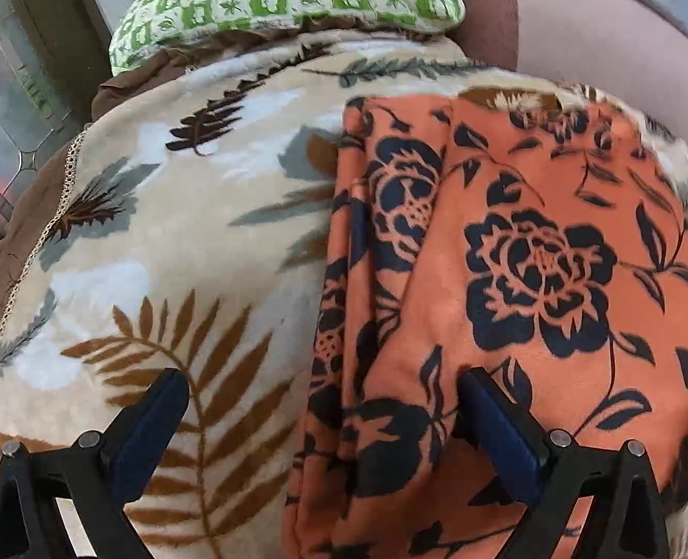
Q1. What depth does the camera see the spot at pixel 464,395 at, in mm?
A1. I'd say 94 millimeters.

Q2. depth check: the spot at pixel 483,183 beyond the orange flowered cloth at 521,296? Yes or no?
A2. Yes.

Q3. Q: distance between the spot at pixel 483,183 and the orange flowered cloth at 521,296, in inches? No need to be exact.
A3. Around 2 inches, point to point.

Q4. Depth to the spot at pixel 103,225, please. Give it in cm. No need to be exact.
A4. 22 centimeters.

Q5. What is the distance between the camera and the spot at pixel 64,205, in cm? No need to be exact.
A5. It's 24 centimeters away.

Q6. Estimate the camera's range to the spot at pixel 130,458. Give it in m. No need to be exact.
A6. Roughly 0.06 meters.

